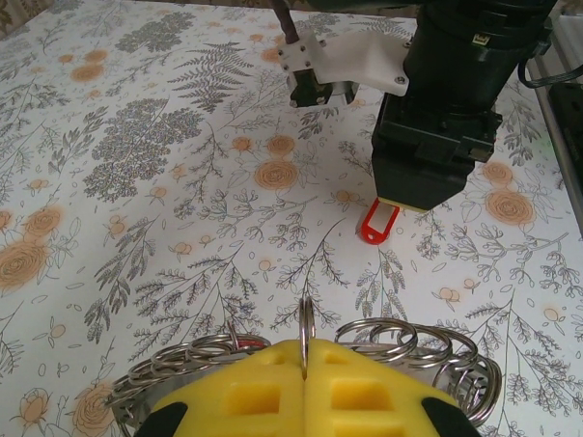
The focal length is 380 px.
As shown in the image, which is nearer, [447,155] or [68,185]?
[447,155]

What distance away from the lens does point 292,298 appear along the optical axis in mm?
267

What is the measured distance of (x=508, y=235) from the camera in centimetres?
29.4

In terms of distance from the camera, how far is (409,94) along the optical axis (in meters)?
0.214

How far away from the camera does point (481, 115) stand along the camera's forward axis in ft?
0.684

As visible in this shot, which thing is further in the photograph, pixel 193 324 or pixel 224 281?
pixel 224 281

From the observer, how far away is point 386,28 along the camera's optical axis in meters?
0.519

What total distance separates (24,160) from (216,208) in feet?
0.691

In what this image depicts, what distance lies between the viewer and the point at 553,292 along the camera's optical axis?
0.261m

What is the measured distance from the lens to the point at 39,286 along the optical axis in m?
0.281

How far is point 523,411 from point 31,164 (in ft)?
1.476

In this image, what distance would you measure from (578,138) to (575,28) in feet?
0.840

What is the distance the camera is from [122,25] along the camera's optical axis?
55.4 centimetres

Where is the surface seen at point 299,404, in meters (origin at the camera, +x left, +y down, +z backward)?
(-0.001, 0.031, -0.062)

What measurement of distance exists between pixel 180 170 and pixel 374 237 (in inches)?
7.45

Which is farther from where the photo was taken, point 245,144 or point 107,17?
point 107,17

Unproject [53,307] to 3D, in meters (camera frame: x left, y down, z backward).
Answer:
(0.171, 0.064, -0.269)
